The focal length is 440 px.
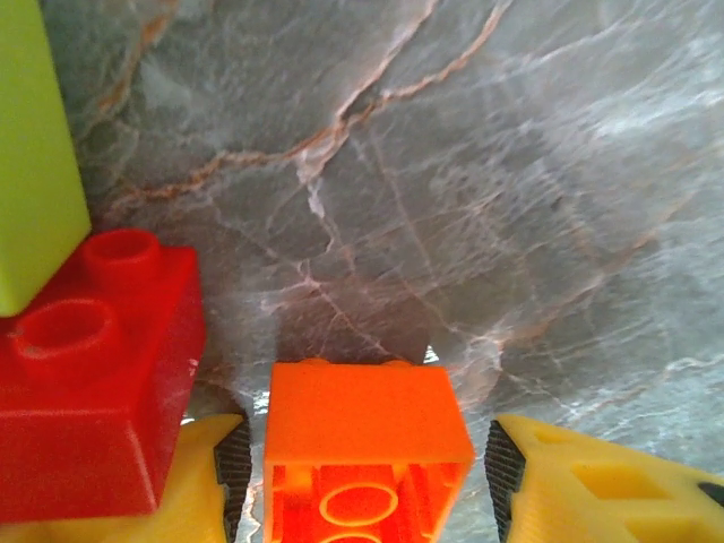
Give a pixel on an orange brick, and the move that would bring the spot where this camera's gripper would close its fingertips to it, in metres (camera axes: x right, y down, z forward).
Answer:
(368, 436), offset (0.000, -0.009, -0.024)

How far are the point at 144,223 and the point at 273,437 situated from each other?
0.124 ft

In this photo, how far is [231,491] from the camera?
8.1 centimetres

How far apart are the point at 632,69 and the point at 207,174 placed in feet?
0.199

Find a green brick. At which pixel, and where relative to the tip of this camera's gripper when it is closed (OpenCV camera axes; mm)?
[34,158], offset (-36, -47, -47)

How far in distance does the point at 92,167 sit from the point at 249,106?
0.92 inches

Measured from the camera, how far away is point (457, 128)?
0.062 meters

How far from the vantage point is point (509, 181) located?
0.068 m

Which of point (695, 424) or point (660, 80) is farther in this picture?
point (695, 424)

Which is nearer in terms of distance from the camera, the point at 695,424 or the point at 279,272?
the point at 279,272

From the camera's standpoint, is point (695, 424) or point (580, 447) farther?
point (695, 424)

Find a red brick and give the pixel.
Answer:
(91, 385)

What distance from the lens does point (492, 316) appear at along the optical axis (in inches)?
3.25

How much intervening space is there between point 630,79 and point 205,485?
0.286 feet

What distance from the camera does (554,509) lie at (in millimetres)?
63

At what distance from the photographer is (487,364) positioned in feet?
0.295

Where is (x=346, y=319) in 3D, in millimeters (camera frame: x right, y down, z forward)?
(-4, 9, 79)

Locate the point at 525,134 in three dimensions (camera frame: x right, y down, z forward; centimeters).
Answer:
(2.3, -1.9, 6.4)

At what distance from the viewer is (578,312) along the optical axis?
0.278ft

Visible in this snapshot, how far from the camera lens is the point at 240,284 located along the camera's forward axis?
73 millimetres
